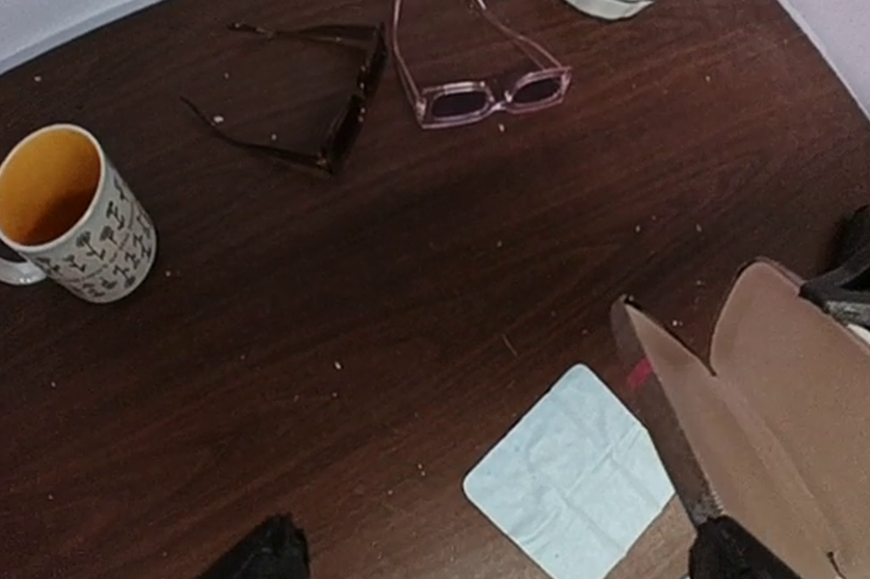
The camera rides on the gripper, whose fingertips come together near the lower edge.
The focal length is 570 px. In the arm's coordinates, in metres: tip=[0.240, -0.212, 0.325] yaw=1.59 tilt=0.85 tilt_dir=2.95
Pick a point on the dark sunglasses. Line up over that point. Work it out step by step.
Dark sunglasses: pixel (345, 131)
Spot straight below the gripper: (395, 500)
Error right in the image ~ -0.061 m
Error up in the image ~ 0.279 m
Image right, in the arm's axes = (cos(yaw), sin(yaw)) = (cos(1.59), sin(1.59)) = (-0.019, 1.000)
Image up, in the arm's axes = (-sin(yaw), cos(yaw)) = (-1.000, -0.019)
Move = error right * image right + error up * image up = -0.061 * (-0.019, 1.000) + 0.279 * (-1.000, -0.019) = (-0.278, -0.066) m
Target = tip + move = (0.240, -0.212) + (-0.278, -0.066) = (-0.038, -0.278) m
Length of the move = sqrt((-0.278)**2 + (-0.066)**2) = 0.286 m
Lined up before the move (within 0.02 m)? 0.286 >= 0.02, so no
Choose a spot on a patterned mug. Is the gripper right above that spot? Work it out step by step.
Patterned mug: pixel (63, 214)
Spot straight below the gripper: (395, 500)
Error right in the image ~ -0.266 m
Error up in the image ~ 0.170 m
Image right, in the arm's axes = (cos(yaw), sin(yaw)) = (cos(1.59), sin(1.59)) = (-0.019, 1.000)
Image up, in the arm's axes = (-sin(yaw), cos(yaw)) = (-1.000, -0.019)
Move = error right * image right + error up * image up = -0.266 * (-0.019, 1.000) + 0.170 * (-1.000, -0.019) = (-0.165, -0.269) m
Target = tip + move = (0.240, -0.212) + (-0.165, -0.269) = (0.075, -0.481) m
Length of the move = sqrt((-0.165)**2 + (-0.269)**2) = 0.316 m
Lined up (within 0.02 m)? 0.316 >= 0.02, so no
